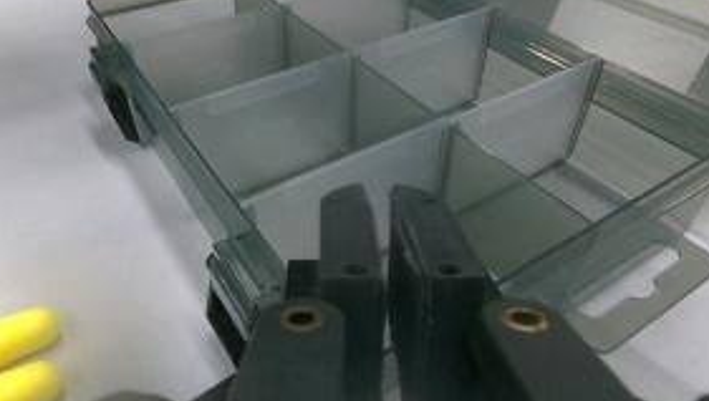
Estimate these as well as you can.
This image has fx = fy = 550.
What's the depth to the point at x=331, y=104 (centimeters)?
18.4 centimeters.
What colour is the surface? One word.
White
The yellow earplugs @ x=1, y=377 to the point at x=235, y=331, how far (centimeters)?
5.8 centimeters.
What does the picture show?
A dark gripper is in front of a clear, empty plastic organizer box with compartments, with two yellow objects at the left on a white surface.
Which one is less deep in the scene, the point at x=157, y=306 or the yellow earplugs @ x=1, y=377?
The yellow earplugs @ x=1, y=377.
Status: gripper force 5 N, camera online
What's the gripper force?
5 N
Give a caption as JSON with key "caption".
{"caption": "Gripper over a clear plastic box with dividers"}
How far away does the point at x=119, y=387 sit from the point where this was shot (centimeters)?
13.5 centimeters.
